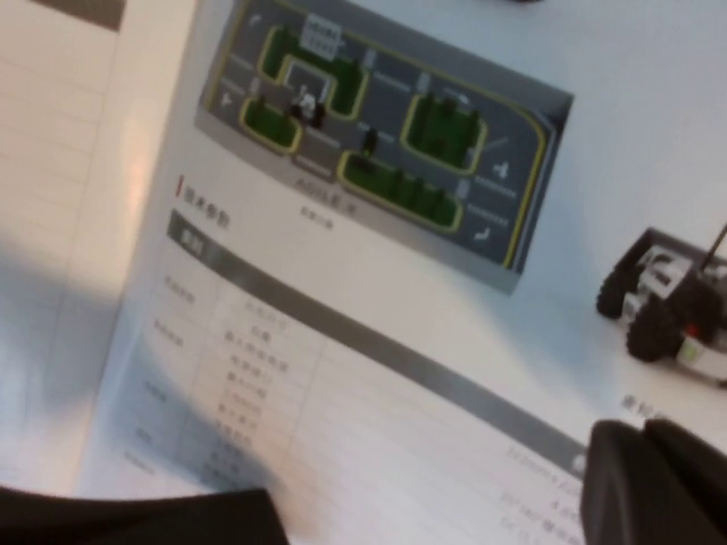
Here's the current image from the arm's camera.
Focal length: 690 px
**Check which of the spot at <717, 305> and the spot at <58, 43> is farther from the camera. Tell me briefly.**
Farther: the spot at <58, 43>

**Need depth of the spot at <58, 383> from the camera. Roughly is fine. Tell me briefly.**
Roughly 21 cm from the viewpoint.

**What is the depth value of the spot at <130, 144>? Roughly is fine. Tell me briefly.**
Approximately 18 cm.

